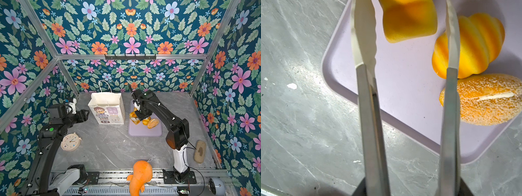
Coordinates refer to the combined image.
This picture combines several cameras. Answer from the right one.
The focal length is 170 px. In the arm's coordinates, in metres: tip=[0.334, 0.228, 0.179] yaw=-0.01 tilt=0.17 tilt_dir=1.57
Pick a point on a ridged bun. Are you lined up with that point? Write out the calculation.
Ridged bun: at (476, 44)
Where the gripper would land: (408, 88)
Error right in the picture ≈ 0.070 m
Error up in the picture ≈ 0.062 m
Picture right, in the arm's axes = (cos(yaw), sin(yaw)) = (cos(-0.01), sin(-0.01)) = (1.000, -0.010)
Picture up, in the arm's axes = (-sin(yaw), cos(yaw)) = (0.010, 1.000)
Move = error right × picture right + error up × picture up = 0.070 × (1.000, -0.010) + 0.062 × (0.010, 1.000) = (0.071, 0.061) m
Goal = tip + move = (0.334, 0.228) + (0.071, 0.061) = (0.405, 0.289) m
Length of the move = √(0.071² + 0.061²) = 0.094 m
Lined up (within 0.02 m)? 0.094 ≥ 0.02, so no
